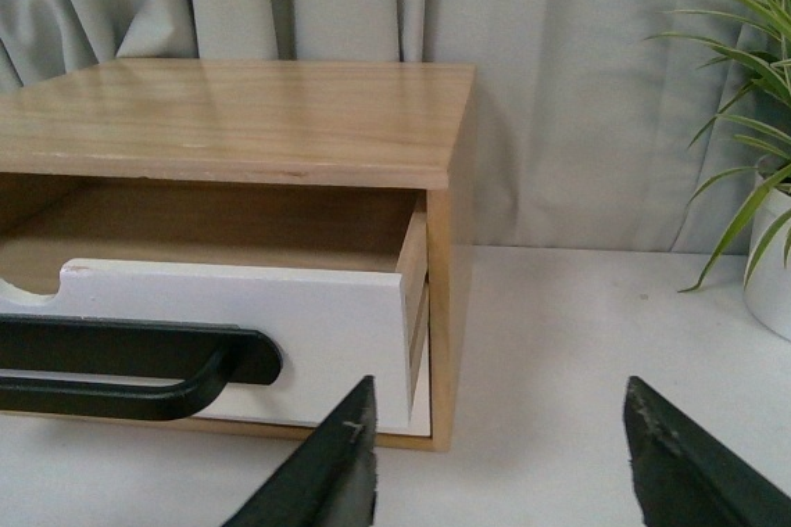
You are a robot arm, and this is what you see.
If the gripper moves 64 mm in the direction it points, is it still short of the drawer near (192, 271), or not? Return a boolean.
true
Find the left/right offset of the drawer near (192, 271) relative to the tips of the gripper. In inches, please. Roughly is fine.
For the drawer near (192, 271): 4 in to the left.
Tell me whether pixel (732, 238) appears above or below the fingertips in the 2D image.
Pixel (732, 238) appears above the fingertips in the 2D image.
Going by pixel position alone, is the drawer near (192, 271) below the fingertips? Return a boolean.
False.
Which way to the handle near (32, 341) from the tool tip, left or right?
left
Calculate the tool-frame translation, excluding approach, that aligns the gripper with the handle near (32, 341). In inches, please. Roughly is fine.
Aligning the claw with the handle near (32, 341) in the gripper frame takes 7 in to the left and 3 in down.
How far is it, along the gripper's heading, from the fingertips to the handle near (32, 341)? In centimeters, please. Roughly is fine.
11 cm more.
